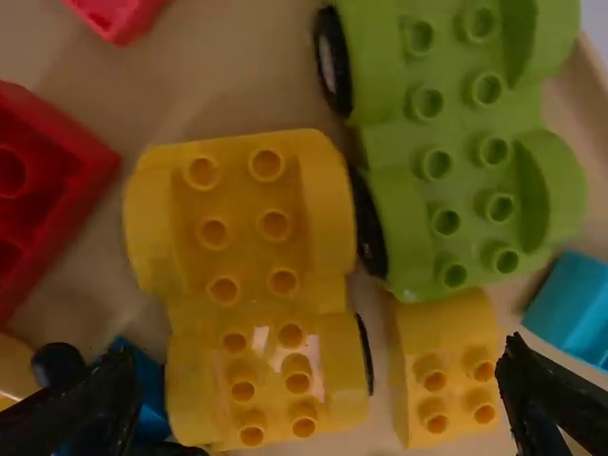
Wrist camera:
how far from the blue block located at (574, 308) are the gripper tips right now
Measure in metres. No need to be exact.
0.09
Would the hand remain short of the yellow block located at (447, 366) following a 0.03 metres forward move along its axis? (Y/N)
N
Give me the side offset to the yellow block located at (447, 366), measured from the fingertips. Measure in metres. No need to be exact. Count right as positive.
0.04
